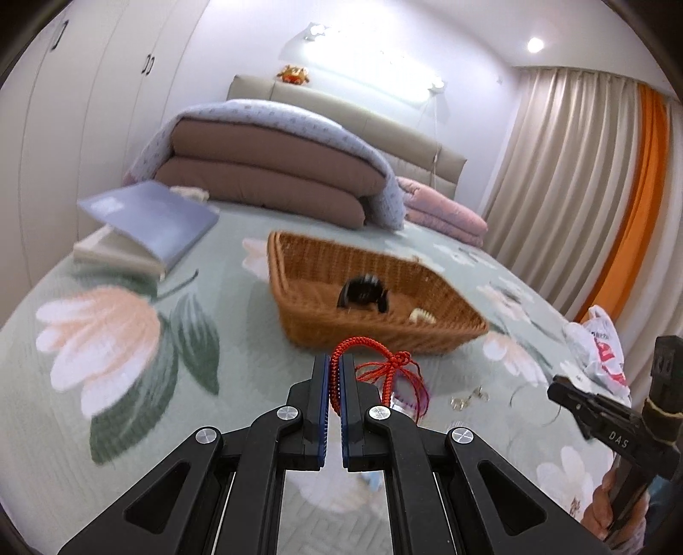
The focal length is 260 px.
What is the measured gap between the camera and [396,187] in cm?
80.0

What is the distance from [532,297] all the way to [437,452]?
1.254 m

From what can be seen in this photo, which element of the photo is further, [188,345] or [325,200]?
[325,200]

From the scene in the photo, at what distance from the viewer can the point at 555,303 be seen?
1397 millimetres

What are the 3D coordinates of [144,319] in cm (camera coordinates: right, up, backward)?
(-19.6, -2.8, -21.6)

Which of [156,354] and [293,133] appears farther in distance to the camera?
[293,133]

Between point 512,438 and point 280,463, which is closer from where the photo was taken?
point 280,463

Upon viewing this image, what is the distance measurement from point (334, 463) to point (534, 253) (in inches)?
84.63

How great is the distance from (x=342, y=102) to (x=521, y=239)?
5.660 feet

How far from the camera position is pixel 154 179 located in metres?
0.535

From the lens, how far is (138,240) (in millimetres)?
260

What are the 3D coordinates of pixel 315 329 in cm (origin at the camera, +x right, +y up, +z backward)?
(-1.9, -3.5, -24.1)

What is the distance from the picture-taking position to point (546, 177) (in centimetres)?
144.9

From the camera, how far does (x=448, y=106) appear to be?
1690 millimetres

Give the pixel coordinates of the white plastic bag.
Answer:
[600,346]

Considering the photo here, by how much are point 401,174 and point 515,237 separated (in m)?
1.085

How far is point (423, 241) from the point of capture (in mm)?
994

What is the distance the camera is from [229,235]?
45.8cm
